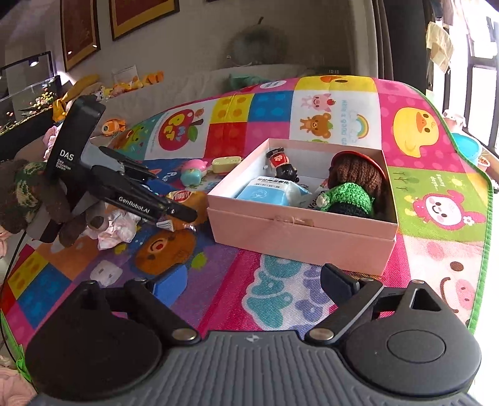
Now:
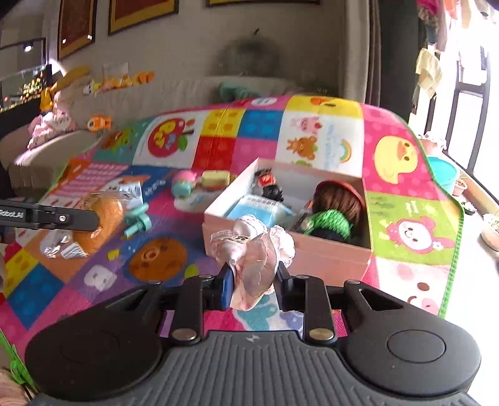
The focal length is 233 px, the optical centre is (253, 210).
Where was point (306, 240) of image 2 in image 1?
[322, 217]
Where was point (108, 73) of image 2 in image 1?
[117, 78]
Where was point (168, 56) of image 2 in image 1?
[175, 55]
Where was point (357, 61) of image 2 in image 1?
[365, 37]
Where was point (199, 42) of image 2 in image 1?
[204, 37]
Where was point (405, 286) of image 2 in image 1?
[437, 266]
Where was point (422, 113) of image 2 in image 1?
[438, 90]
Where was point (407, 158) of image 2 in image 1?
[428, 130]
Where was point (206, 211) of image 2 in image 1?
[210, 194]
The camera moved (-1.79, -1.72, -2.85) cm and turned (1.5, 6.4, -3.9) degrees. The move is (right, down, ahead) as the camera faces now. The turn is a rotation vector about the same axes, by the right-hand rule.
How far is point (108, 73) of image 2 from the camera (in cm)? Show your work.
Match in image 1: (117, 78)
Lens distortion: too large to triangulate
Depth by eye ≈ 136.7 cm
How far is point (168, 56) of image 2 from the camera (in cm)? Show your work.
Match in image 1: (175, 55)
Lens distortion: too large to triangulate
Depth by eye ≈ 124.3 cm
